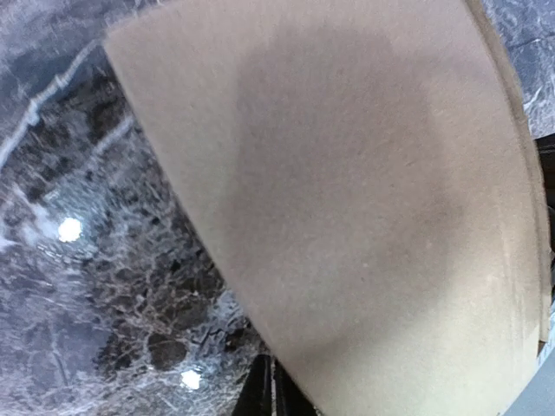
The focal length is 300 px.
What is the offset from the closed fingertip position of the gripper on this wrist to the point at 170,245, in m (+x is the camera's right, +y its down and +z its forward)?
(-0.037, -0.041, 0.006)

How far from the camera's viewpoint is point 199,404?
105 mm

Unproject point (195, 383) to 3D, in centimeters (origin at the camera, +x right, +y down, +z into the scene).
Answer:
(-3.0, 7.1, 10.4)

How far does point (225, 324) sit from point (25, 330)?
0.280 feet

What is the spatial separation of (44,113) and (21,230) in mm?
44

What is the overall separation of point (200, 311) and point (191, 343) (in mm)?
14

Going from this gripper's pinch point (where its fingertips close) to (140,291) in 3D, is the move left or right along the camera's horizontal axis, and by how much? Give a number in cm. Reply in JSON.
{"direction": "left", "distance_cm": 4.8}

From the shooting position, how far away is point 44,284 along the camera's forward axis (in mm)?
87

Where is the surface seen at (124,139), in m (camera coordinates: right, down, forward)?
(-0.050, -0.024, 0.091)

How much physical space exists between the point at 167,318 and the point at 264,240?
48 millimetres

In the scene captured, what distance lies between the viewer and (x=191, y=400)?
10.4cm

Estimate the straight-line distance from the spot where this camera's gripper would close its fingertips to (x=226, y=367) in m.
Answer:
0.03

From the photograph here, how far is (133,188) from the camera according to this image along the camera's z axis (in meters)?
0.09

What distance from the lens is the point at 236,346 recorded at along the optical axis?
0.349 ft

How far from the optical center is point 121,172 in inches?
3.63

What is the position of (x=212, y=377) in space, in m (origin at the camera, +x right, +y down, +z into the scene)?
(-0.023, 0.068, 0.105)

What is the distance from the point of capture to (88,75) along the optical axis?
0.282ft

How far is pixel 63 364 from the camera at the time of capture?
90 millimetres

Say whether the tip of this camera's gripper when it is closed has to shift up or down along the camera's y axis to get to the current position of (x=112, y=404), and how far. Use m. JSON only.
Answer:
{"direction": "down", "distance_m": 0.030}

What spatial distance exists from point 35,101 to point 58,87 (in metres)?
0.01

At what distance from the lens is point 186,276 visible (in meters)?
0.10

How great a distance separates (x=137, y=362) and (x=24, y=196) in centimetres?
7.7
